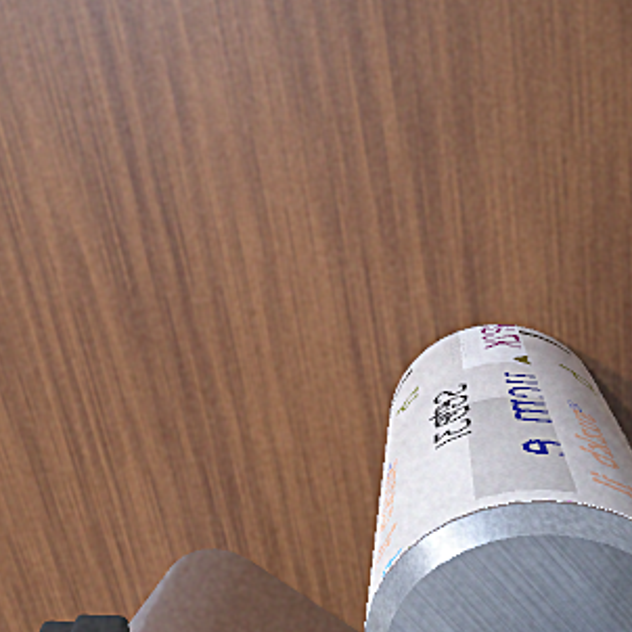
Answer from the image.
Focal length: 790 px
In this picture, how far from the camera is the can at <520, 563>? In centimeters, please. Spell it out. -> Thirteen centimetres
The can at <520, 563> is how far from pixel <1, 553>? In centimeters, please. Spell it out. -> Twenty-three centimetres
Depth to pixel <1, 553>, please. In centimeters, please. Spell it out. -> Thirty centimetres
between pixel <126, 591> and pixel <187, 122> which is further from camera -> Pixel <126, 591>
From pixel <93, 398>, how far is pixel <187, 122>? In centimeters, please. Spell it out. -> Ten centimetres
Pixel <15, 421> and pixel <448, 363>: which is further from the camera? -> Pixel <15, 421>
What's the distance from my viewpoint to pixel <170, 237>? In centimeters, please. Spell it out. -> Twenty-five centimetres
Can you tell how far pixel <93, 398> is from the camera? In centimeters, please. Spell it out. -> Twenty-seven centimetres
